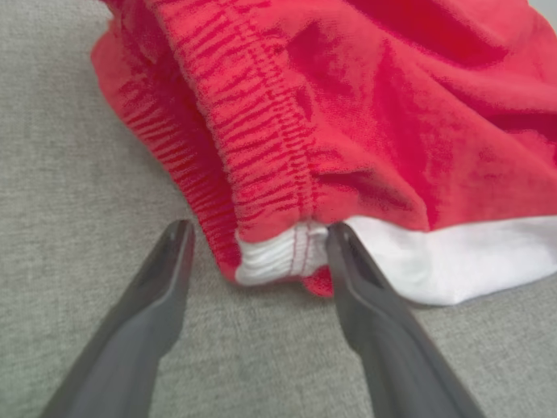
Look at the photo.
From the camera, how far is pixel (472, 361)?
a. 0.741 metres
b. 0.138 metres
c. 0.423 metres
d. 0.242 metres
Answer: b
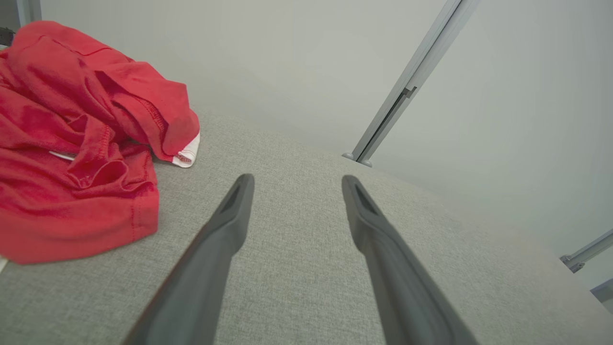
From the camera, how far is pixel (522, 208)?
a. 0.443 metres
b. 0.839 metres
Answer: b
